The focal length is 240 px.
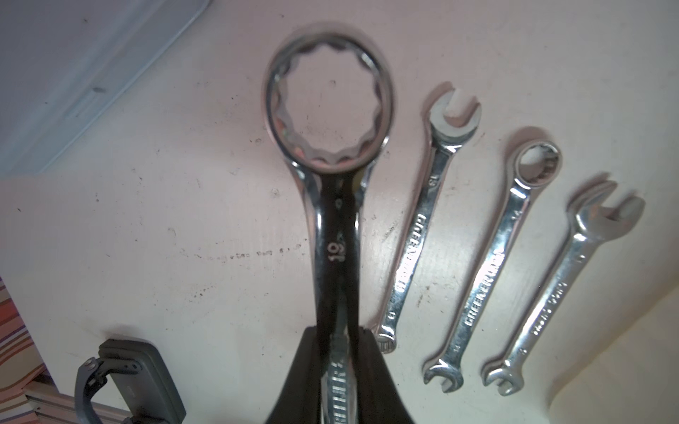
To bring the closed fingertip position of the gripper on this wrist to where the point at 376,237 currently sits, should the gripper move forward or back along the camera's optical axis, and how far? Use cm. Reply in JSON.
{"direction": "forward", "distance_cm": 5.7}

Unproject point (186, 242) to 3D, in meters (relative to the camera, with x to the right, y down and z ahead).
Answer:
(-0.114, 0.023, 0.176)

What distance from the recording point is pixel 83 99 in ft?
0.411

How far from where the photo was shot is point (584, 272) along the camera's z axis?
0.139 m

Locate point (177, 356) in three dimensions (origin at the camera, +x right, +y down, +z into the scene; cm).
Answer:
(-15.3, 13.1, 22.3)

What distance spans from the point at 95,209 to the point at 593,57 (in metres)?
0.314

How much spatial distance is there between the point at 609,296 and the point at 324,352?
177mm

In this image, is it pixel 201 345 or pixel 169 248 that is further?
pixel 201 345

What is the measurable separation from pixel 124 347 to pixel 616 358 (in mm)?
381

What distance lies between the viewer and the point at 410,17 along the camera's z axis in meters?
0.112

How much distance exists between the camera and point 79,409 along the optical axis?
18.9cm

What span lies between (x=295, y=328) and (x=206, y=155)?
0.136 m

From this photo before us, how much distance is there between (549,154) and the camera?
0.122 metres

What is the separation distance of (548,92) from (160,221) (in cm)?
24.7

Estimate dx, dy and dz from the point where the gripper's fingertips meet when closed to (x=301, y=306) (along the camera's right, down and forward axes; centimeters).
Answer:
(-2.9, 1.9, 8.5)

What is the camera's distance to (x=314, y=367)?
0.064 meters

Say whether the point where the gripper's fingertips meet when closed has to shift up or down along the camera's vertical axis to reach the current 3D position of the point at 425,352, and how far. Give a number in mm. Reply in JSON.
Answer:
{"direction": "down", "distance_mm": 50}

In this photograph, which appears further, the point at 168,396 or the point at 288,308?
the point at 168,396

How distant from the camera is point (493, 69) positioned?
114 mm

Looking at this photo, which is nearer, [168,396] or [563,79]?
[563,79]

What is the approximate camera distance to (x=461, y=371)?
176mm

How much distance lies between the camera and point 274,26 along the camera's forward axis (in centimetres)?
12.1

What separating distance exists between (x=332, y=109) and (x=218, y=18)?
0.073 m

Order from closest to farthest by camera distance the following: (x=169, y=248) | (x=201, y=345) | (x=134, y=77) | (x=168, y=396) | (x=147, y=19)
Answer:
(x=147, y=19)
(x=134, y=77)
(x=169, y=248)
(x=201, y=345)
(x=168, y=396)

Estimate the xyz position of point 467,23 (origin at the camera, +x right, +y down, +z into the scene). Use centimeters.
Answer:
(5.9, -8.0, 10.9)

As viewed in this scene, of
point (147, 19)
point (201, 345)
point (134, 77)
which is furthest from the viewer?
point (201, 345)

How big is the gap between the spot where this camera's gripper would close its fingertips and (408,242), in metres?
0.076
